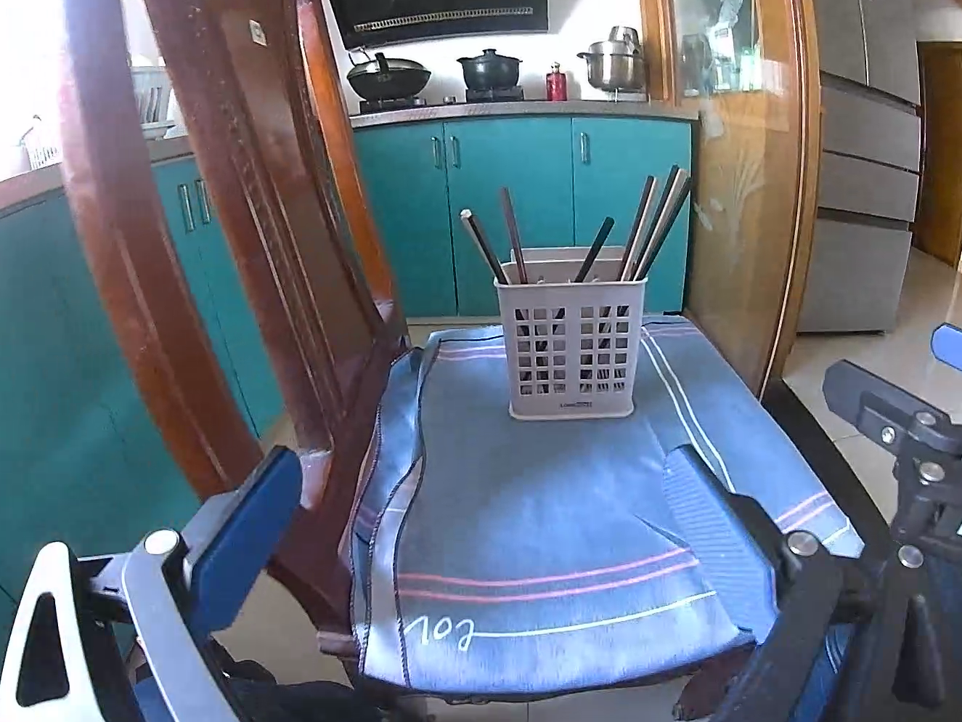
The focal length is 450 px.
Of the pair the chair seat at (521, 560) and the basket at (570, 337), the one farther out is the basket.
